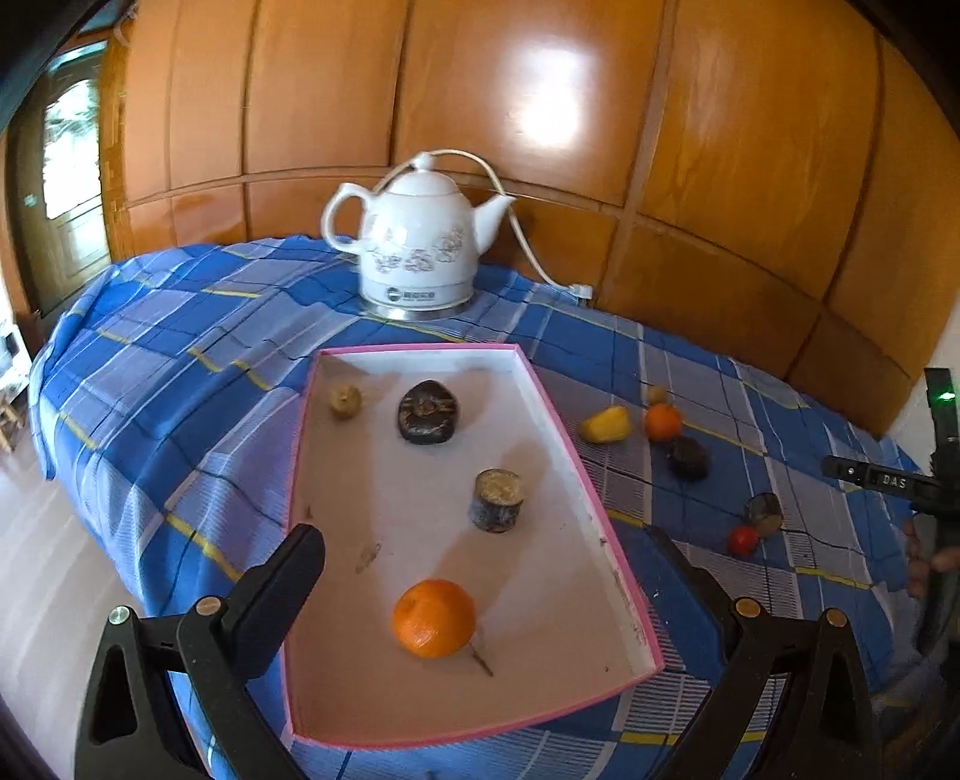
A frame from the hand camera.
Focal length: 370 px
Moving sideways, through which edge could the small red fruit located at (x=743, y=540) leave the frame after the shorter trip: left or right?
right
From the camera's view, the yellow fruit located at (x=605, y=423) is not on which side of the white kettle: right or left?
left
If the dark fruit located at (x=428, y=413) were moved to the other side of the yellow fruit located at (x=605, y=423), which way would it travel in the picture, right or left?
right
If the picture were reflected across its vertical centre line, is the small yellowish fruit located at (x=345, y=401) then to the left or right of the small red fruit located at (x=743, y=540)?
right
